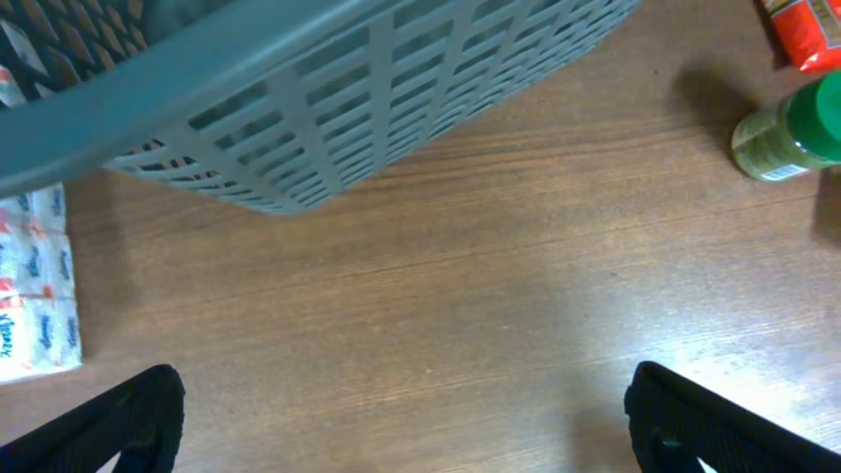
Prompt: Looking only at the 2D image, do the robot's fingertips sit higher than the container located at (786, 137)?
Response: no

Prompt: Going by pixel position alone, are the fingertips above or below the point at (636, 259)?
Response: below

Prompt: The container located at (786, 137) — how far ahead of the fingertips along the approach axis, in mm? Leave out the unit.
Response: 265

